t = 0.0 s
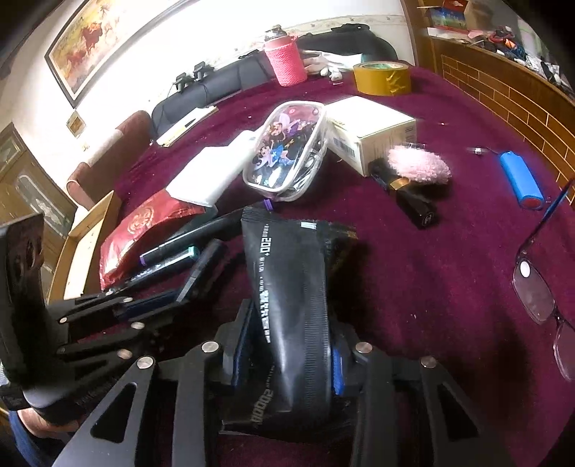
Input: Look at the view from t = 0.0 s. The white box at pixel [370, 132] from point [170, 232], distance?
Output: 21.5 cm
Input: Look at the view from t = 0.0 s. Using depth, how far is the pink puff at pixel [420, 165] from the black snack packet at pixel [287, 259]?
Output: 12.7 cm
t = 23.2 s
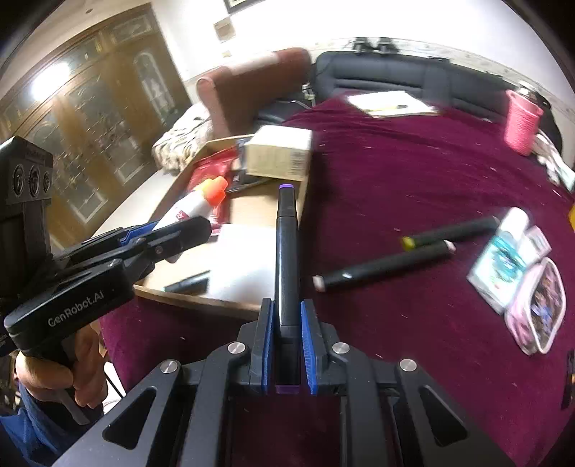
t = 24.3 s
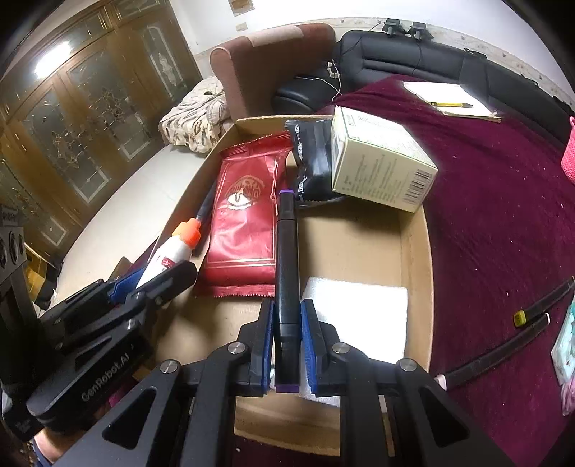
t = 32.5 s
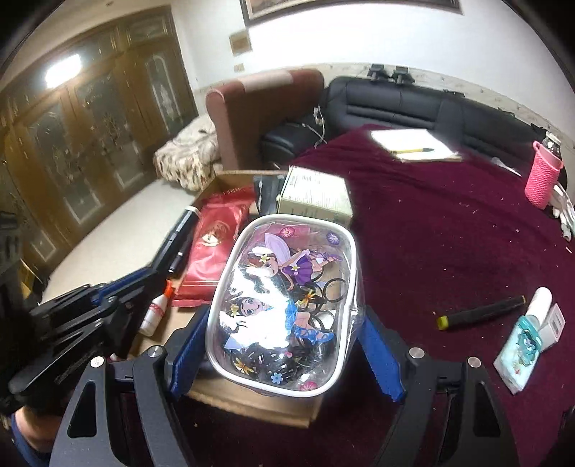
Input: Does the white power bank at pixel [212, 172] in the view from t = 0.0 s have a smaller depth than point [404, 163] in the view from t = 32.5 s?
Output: yes
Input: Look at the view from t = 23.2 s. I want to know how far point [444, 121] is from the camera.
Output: 36.1 cm
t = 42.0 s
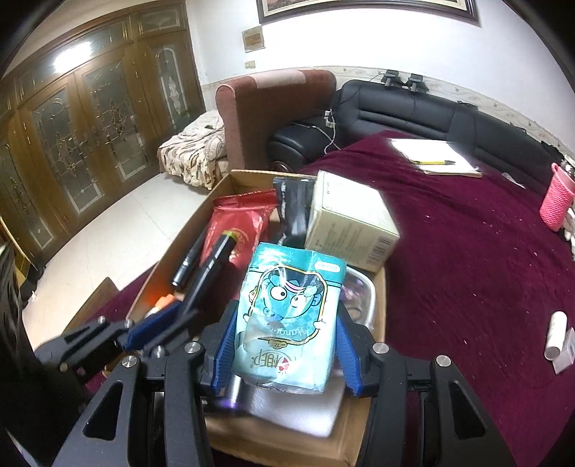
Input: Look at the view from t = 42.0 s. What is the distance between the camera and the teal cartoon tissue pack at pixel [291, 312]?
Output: 10.6 cm
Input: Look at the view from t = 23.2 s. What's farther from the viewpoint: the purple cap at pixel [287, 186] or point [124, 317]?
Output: point [124, 317]
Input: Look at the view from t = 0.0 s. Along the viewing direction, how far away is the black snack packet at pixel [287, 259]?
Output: 10.4 cm
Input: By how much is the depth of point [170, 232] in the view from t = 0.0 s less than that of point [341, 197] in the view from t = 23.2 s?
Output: 6.0 cm
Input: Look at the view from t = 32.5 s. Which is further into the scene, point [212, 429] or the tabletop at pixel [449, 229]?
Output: the tabletop at pixel [449, 229]
